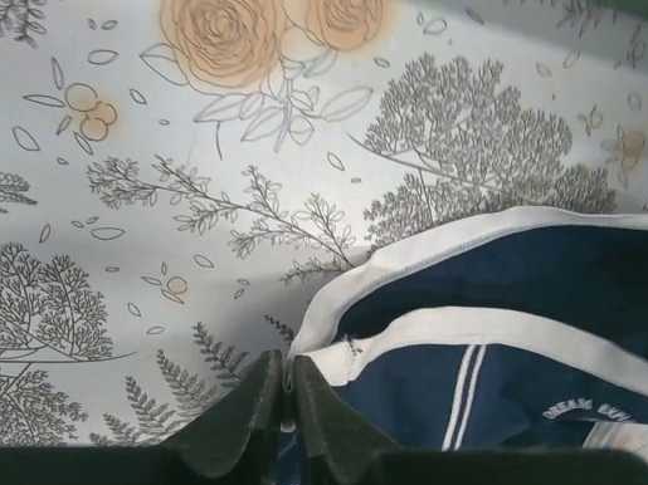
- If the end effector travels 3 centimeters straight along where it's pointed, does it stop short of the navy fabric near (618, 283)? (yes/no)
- yes
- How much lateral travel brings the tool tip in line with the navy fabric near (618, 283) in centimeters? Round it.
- right: 15 centimeters
